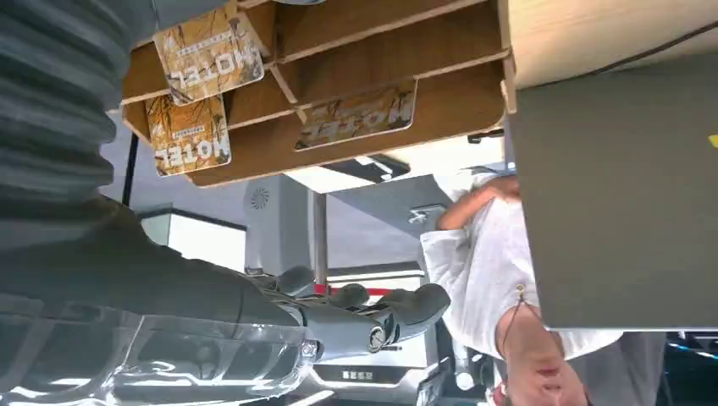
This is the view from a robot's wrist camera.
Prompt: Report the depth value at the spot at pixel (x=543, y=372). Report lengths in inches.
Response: 27.6 in

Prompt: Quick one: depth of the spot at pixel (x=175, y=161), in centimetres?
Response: 19.8 cm

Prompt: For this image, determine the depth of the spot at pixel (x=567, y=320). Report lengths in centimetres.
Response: 24.4 cm

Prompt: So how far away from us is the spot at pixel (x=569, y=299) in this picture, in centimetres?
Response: 25.0 cm

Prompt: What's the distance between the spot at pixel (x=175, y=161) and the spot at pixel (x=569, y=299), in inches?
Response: 10.4 in

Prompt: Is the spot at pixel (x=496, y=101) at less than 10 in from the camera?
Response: yes

